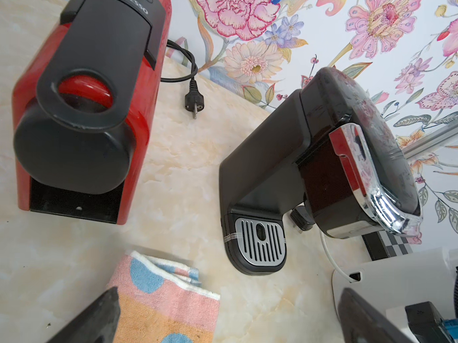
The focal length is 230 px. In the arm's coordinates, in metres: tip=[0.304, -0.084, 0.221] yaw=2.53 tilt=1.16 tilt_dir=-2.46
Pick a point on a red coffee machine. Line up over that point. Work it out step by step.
Red coffee machine: at (87, 101)
Going straight down, the gripper lands at: (136, 325)
Error right in the picture ≈ -0.082 m
Error up in the picture ≈ 0.092 m
Picture right, in the arm's axes = (cos(yaw), sin(yaw)) = (cos(2.53), sin(2.53)) = (-0.819, 0.574)
Picture up, in the arm's axes = (-sin(yaw), cos(yaw)) = (-0.574, -0.819)
Move = error right * picture right + error up * picture up = -0.082 * (-0.819, 0.574) + 0.092 * (-0.574, -0.819) = (0.014, -0.122) m
Goal = tip + move = (0.304, -0.084) + (0.014, -0.122) = (0.318, -0.206) m
Length of the move = sqrt(0.014^2 + (-0.122)^2) = 0.123 m
Lined up to begin with (within 0.02 m)? 0.123 >= 0.02, so no
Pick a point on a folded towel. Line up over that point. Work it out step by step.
Folded towel: at (163, 312)
Going straight down, the gripper lands at: (136, 325)
Error right in the picture ≈ 0.025 m
Error up in the picture ≈ 0.011 m
Picture right, in the arm's axes = (cos(yaw), sin(yaw)) = (cos(2.53), sin(2.53)) = (-0.819, 0.574)
Picture up, in the arm's axes = (-sin(yaw), cos(yaw)) = (-0.574, -0.819)
Move = error right * picture right + error up * picture up = 0.025 * (-0.819, 0.574) + 0.011 * (-0.574, -0.819) = (-0.027, 0.005) m
Goal = tip + move = (0.304, -0.084) + (-0.027, 0.005) = (0.277, -0.079) m
Length of the move = sqrt((-0.027)^2 + 0.005^2) = 0.027 m
Lined up to begin with (within 0.02 m)? 0.027 >= 0.02, so no
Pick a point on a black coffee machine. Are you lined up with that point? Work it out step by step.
Black coffee machine: at (312, 174)
Going straight down, the gripper lands at: (136, 325)
Error right in the picture ≈ 0.134 m
Error up in the picture ≈ 0.135 m
Picture right, in the arm's axes = (cos(yaw), sin(yaw)) = (cos(2.53), sin(2.53)) = (-0.819, 0.574)
Picture up, in the arm's axes = (-sin(yaw), cos(yaw)) = (-0.574, -0.819)
Move = error right * picture right + error up * picture up = 0.134 * (-0.819, 0.574) + 0.135 * (-0.574, -0.819) = (-0.187, -0.034) m
Goal = tip + move = (0.304, -0.084) + (-0.187, -0.034) = (0.117, -0.118) m
Length of the move = sqrt((-0.187)^2 + (-0.034)^2) = 0.190 m
Lined up (within 0.02 m)? 0.190 >= 0.02, so no
